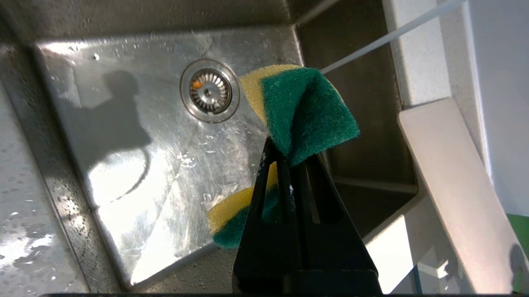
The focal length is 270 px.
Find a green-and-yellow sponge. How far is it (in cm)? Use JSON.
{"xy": [294, 99], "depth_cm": 11.6}
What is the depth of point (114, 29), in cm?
38.6
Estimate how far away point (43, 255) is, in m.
0.188
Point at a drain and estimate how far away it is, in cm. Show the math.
Location: (208, 81)
Edges: (209, 60), (209, 122)
Span in the image = 122 - 60 = 62 px
Real span ≈ 11.7 cm
Depth = focal length * real span / span in the image = 270 * 11.7 / 62 = 51.0 cm
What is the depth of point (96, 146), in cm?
39.2
